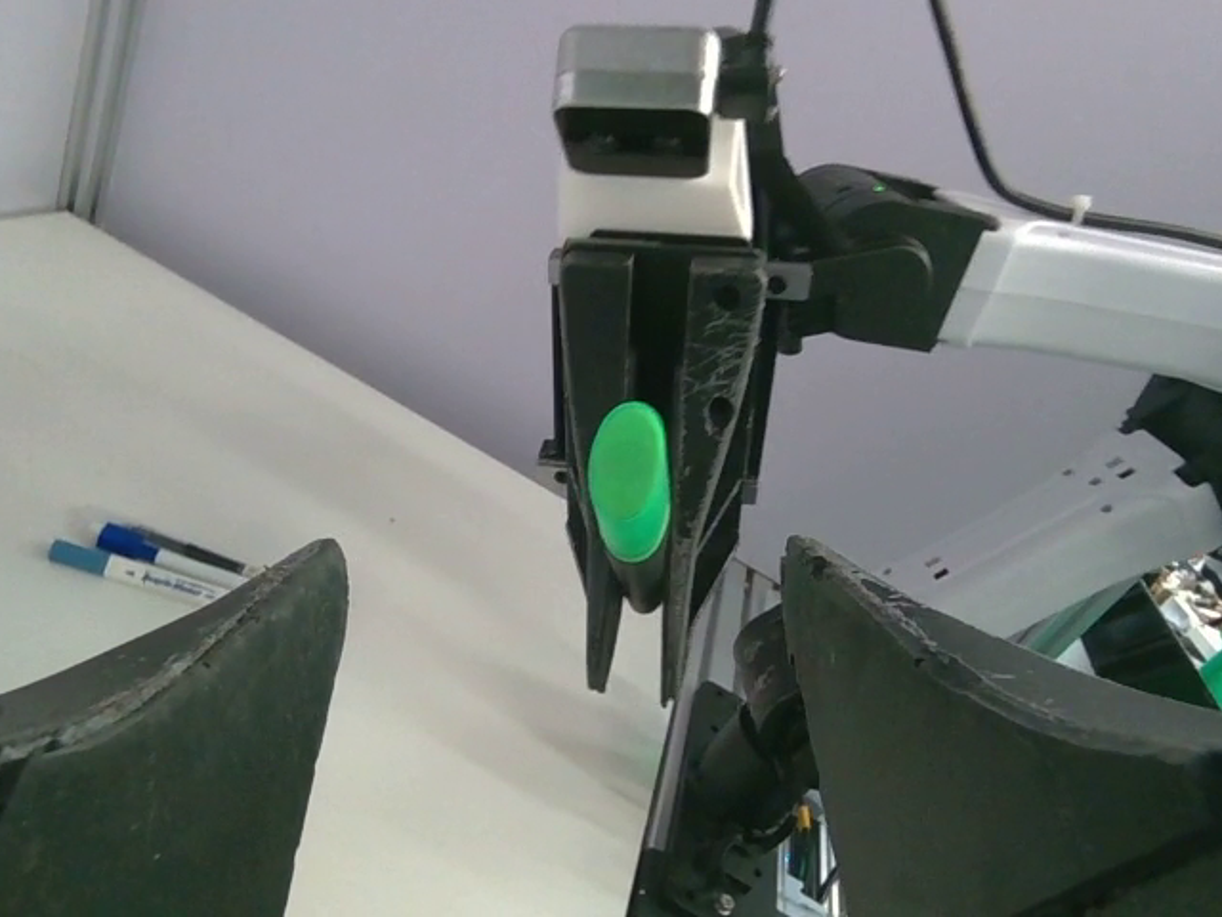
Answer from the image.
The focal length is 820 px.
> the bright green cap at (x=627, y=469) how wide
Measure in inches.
0.7 inches
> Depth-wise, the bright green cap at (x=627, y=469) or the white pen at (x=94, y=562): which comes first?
the bright green cap
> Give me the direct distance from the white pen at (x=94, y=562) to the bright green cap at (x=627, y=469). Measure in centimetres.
39.8 centimetres
